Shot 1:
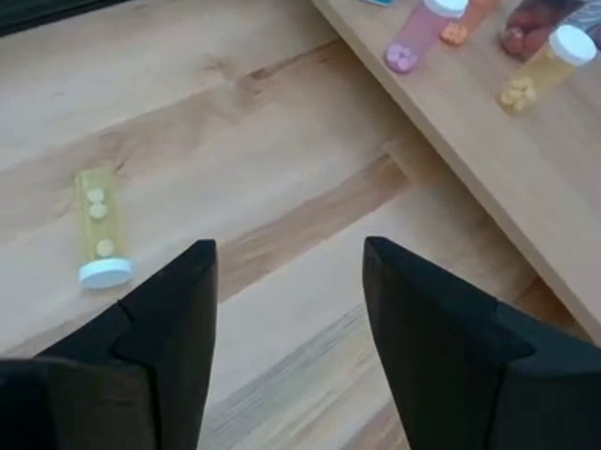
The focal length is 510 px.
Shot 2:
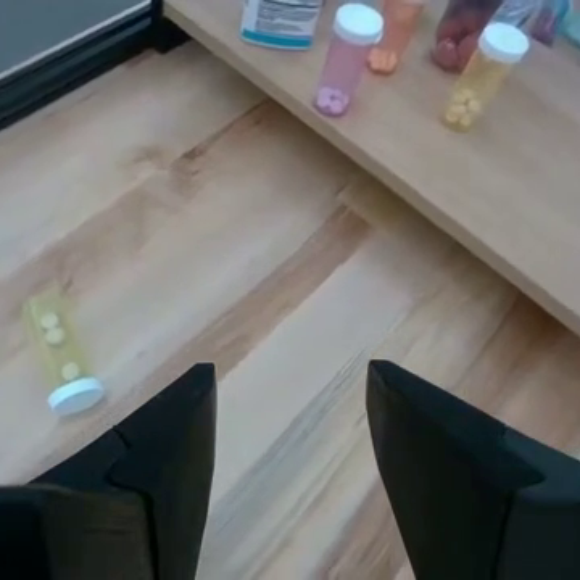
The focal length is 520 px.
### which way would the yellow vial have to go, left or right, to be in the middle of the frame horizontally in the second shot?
left

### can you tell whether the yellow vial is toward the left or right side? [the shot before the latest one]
left

